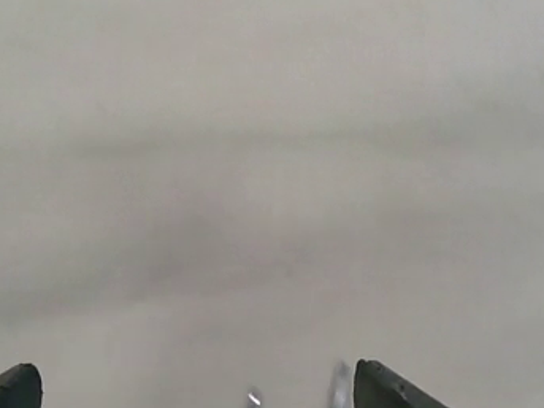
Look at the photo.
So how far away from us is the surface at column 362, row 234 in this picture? 24.0 centimeters
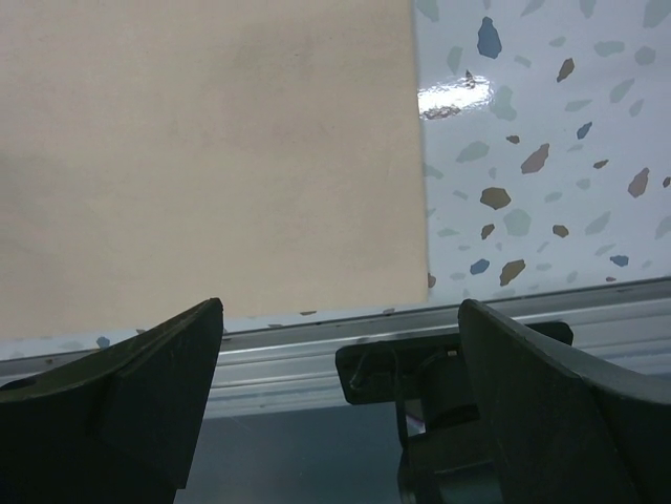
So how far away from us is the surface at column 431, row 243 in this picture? 30.1 centimeters
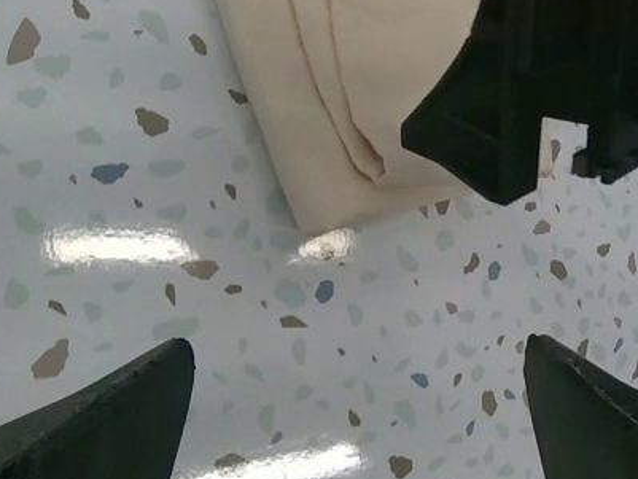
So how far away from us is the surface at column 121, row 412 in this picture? 11.0 centimeters
